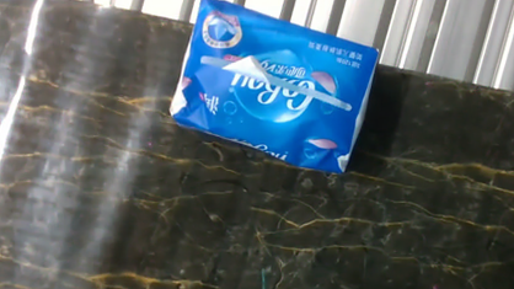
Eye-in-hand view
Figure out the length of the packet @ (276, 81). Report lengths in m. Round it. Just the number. 0.14
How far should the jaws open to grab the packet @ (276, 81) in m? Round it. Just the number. 0.10
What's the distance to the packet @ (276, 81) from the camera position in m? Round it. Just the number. 0.40
